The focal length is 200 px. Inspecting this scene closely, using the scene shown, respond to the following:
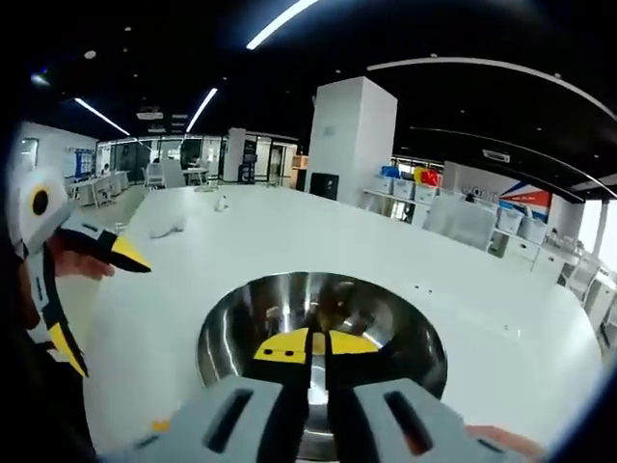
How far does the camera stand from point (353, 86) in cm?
245.0

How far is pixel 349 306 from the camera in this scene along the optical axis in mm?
216

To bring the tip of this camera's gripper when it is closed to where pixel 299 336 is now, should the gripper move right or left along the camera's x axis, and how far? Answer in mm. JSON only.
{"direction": "left", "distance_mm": 21}

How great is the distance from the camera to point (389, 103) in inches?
111.61

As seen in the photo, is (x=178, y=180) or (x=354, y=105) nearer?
(x=178, y=180)

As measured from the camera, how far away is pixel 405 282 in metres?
0.413

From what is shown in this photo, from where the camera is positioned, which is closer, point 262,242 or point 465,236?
point 262,242

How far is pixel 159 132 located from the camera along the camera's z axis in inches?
186.00

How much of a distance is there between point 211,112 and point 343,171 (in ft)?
14.558

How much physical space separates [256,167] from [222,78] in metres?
3.188

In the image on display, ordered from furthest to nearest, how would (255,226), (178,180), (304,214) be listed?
(178,180) > (304,214) > (255,226)

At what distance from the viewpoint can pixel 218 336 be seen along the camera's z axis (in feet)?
0.442

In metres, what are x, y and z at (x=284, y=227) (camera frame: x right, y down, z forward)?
(-0.115, -0.021, 0.699)

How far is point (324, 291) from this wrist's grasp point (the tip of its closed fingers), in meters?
0.098

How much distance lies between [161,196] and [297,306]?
1.345 m

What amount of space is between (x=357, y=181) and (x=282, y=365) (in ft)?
9.426

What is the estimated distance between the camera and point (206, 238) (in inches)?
19.96

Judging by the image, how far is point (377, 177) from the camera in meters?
2.598

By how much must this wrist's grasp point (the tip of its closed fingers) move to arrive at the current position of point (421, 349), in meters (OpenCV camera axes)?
(0.080, 0.047, 0.013)

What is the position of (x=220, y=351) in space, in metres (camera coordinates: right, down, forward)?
(-0.076, 0.091, 0.125)

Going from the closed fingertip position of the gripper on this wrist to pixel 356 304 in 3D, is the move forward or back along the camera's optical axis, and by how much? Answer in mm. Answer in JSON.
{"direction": "forward", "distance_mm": 88}

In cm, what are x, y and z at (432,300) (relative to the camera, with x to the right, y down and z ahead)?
(22.8, 13.4, 34.5)

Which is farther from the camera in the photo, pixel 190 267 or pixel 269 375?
pixel 190 267

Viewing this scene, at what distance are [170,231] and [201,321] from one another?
16.33 inches

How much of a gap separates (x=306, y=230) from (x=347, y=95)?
9.288 feet

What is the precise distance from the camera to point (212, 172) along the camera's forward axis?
237.02 inches

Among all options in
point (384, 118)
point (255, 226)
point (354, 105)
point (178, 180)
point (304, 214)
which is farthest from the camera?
point (384, 118)
